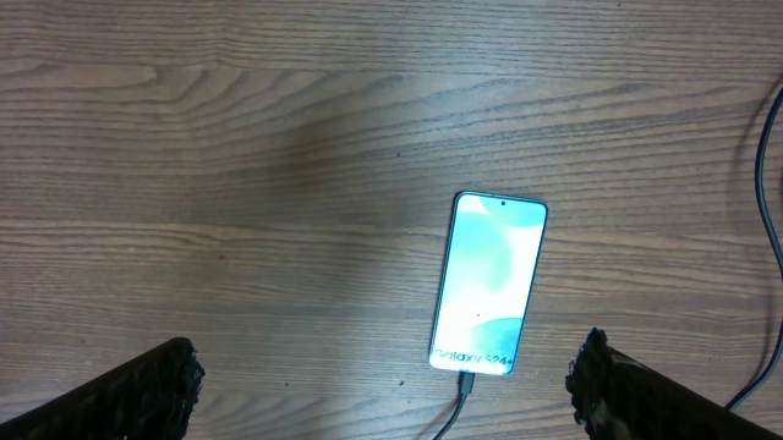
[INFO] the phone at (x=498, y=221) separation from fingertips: 24.2 cm.
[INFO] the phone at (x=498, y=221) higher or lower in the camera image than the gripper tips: Higher.
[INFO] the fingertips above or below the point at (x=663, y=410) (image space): Above.
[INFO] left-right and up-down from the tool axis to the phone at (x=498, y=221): Right: 8.5 cm, then down: 6.9 cm.
